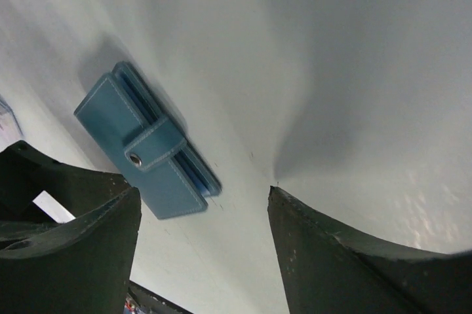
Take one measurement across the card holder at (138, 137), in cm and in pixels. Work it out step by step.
Real span ~ 10.2 cm
Opposite edges: (97, 82), (197, 211)
Apparent span = sqrt((197 - 97)**2 + (211 - 82)**2) = 163 px
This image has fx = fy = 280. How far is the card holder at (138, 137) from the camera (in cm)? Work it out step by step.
Distance = focal length * real span / apparent span = 280 * 10.2 / 163 = 17.5 cm
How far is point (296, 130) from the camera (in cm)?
12.6
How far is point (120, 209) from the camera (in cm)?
10.9
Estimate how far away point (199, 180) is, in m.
0.182
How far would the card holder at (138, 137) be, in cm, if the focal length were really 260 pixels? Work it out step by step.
Distance = focal length * real span / apparent span = 260 * 10.2 / 163 = 16.3 cm
